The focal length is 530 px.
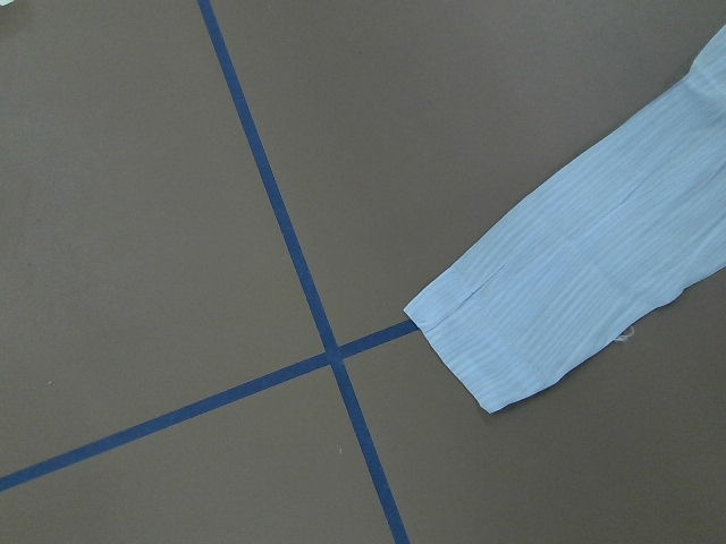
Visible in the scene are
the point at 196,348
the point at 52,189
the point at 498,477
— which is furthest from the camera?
the point at 52,189

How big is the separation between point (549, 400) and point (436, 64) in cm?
27.8

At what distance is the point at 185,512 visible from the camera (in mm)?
393

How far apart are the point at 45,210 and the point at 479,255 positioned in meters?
0.356

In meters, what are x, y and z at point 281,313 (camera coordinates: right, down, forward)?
(-0.063, 0.030, 0.409)

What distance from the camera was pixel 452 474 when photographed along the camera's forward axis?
38.3 centimetres

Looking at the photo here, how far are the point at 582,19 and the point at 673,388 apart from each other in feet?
0.969

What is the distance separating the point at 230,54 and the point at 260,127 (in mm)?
71

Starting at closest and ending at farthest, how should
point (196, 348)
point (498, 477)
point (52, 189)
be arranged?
point (498, 477) → point (196, 348) → point (52, 189)

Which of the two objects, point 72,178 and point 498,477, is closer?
point 498,477

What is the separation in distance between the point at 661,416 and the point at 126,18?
1.764 ft

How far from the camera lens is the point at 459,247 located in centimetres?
40.7

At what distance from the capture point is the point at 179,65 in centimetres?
44.8

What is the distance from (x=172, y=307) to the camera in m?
0.417

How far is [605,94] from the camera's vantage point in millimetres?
415

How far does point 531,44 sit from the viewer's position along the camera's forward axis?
0.426 m

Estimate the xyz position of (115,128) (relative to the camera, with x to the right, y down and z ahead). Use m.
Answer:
(-0.209, -0.123, 0.444)

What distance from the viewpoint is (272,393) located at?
40.1 centimetres

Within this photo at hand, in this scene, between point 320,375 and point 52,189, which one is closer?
point 320,375

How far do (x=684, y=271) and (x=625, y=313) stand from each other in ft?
0.178

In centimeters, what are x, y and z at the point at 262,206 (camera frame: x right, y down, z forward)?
(-8.1, -5.5, 42.3)

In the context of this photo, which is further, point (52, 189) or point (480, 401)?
point (52, 189)

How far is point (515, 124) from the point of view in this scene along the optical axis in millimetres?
417
